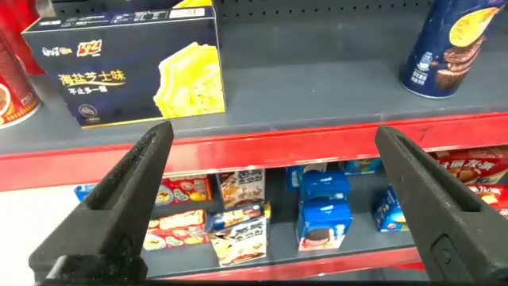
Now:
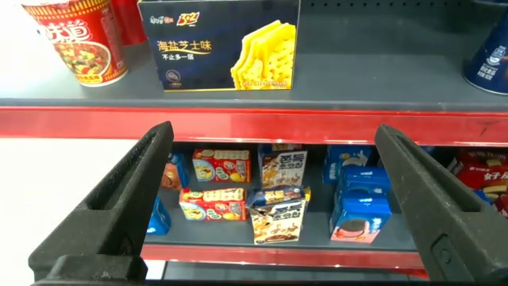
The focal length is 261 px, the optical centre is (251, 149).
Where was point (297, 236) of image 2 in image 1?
[264, 252]
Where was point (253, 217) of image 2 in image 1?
[213, 241]
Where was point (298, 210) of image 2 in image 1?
[259, 227]
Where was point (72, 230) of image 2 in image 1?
on the gripper
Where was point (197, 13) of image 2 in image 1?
[99, 41]
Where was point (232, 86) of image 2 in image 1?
[160, 115]
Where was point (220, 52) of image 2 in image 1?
[136, 81]
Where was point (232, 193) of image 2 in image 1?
[191, 216]
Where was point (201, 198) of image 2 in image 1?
[157, 226]
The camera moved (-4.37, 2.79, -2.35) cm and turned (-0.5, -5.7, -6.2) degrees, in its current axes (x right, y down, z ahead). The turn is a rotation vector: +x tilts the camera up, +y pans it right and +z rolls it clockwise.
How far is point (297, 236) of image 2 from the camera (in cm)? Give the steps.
Match in image 1: (264, 252)
Lens distortion: small
Corrected for the turn = (264, 252) rotated by (0.5, 5.7, 6.2) degrees = (279, 252)
Shift in x = 279 - 297 = -18 px
Pixels from centre = 279 - 251 = 28 px
Depth = (focal length * move right - pixels from centre * move ahead) / shift = (261 * (-4.37) - 28 * (-2.35)) / (-18) = (-1140.57 - (-65.8)) / (-18) = -1074.77 / (-18) = 59.7 cm
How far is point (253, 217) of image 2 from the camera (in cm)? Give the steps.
Match in image 1: (213, 241)
Lens distortion: small
Corrected for the turn = (213, 241) rotated by (0.5, 5.7, 6.2) degrees = (230, 234)
Shift in x = 230 - 253 = -23 px
Pixels from centre = 230 - 251 = -21 px
Depth = (focal length * move right - pixels from centre * move ahead) / shift = (261 * (-4.37) - (-21) * (-2.35)) / (-23) = (-1140.57 - 49.35) / (-23) = -1189.92 / (-23) = 51.7 cm
